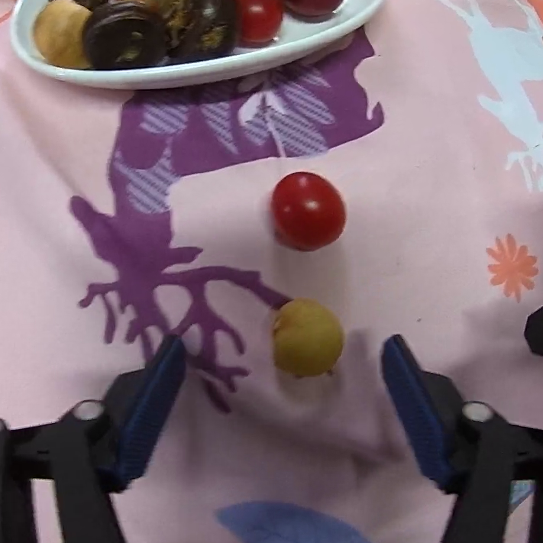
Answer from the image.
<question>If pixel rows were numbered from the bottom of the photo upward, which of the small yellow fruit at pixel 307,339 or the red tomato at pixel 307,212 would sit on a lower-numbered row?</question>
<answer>The small yellow fruit.</answer>
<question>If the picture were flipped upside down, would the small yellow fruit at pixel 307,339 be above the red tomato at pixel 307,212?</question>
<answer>Yes.</answer>
